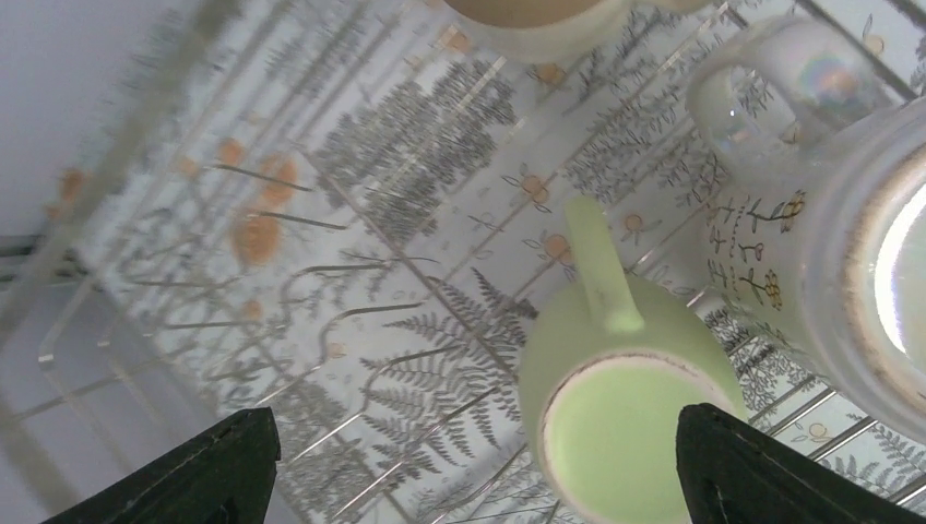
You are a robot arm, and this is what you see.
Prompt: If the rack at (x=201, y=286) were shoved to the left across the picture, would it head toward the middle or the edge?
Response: The edge

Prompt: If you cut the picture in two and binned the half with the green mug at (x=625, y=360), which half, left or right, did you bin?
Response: Right

